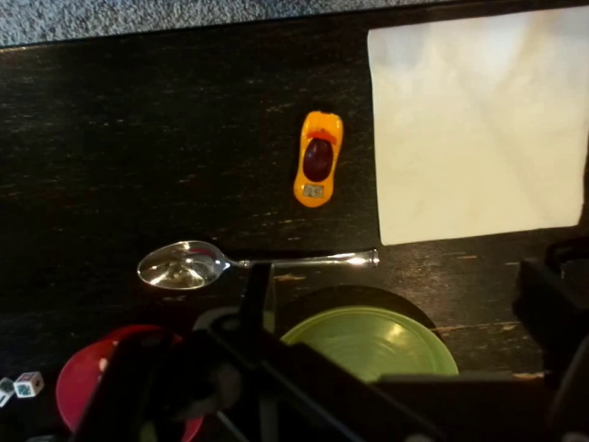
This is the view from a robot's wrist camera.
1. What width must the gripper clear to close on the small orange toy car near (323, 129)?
0.027 metres
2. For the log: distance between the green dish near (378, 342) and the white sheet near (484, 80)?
0.233 metres
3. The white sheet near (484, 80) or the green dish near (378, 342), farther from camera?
the green dish
